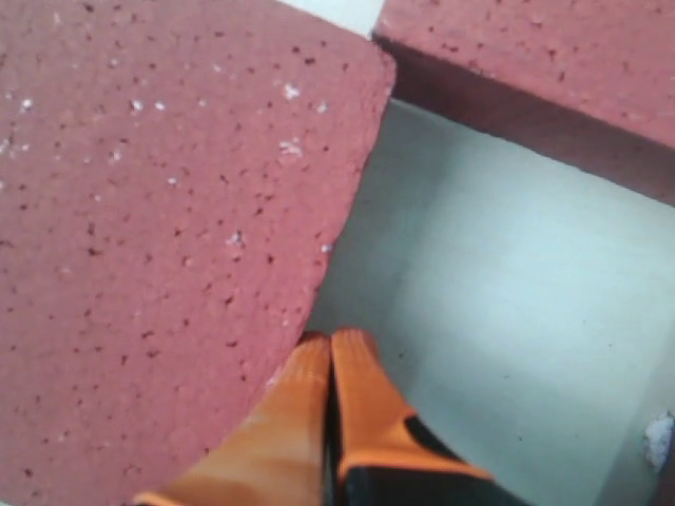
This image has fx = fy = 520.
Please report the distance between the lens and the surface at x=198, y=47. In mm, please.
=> 110 mm, roughly.
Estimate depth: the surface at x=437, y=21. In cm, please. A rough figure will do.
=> Somewhere near 11 cm.
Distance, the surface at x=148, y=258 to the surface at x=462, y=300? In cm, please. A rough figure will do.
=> That's roughly 9 cm.
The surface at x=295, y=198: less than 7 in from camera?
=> Yes
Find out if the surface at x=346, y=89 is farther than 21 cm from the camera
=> No
